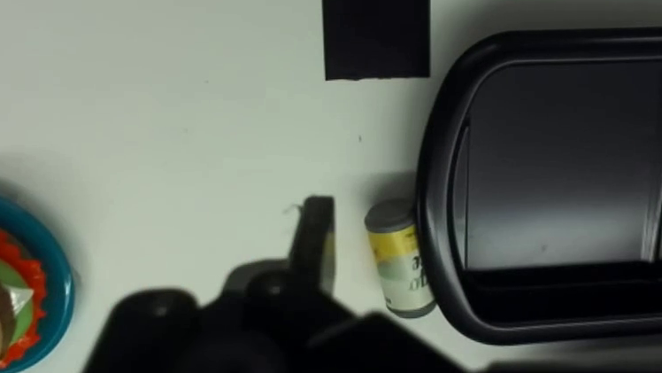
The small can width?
2.1 centimetres
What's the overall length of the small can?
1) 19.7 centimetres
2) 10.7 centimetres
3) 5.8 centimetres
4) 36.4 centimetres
3) 5.8 centimetres
